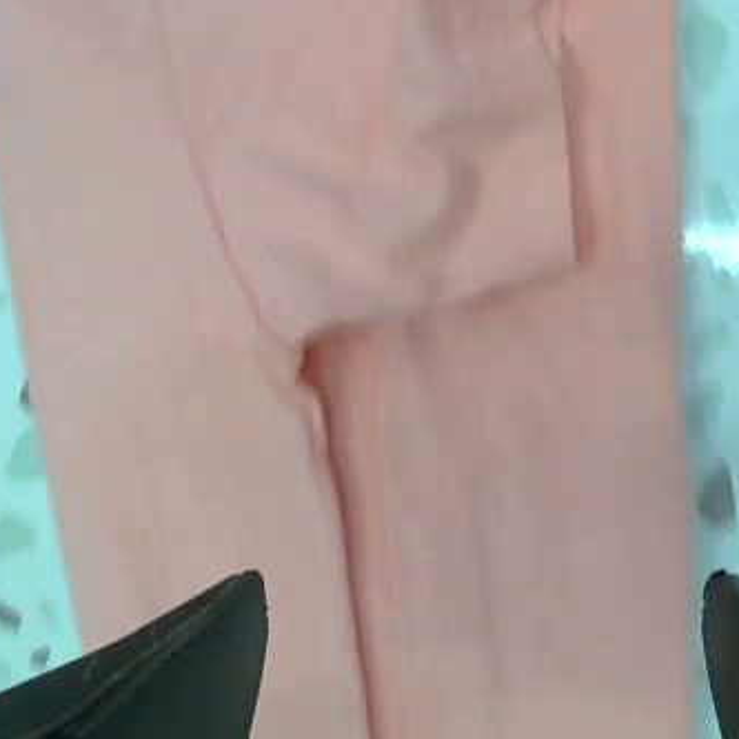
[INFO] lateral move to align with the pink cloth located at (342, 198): Left: 1.8 inches
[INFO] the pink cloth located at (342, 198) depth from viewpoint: 11.0 inches
